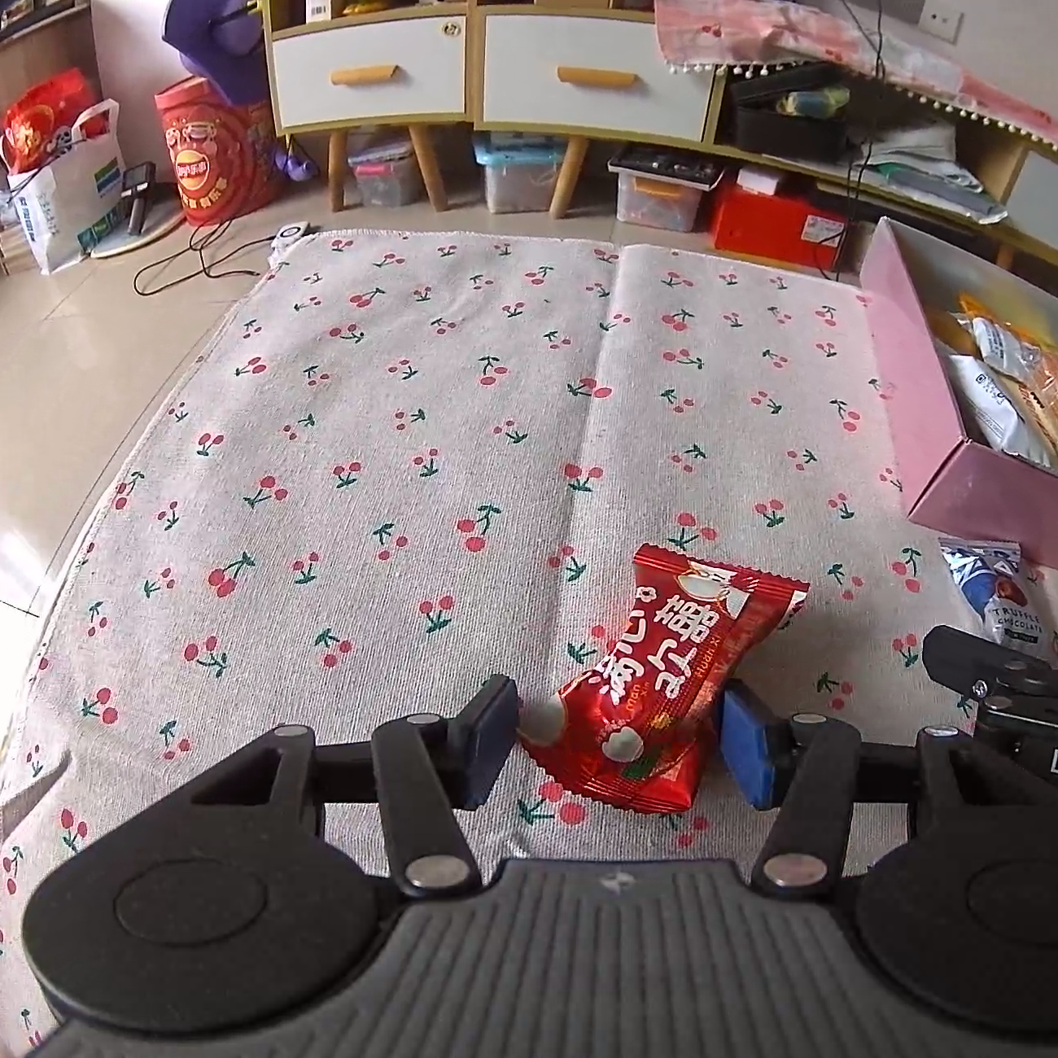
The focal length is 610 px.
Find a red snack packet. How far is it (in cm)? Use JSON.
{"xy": [659, 692], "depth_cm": 13.8}
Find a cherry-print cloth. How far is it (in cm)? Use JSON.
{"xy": [425, 421], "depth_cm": 21.1}
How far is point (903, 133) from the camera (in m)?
0.75
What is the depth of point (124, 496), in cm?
17.6
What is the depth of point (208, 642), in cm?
15.4
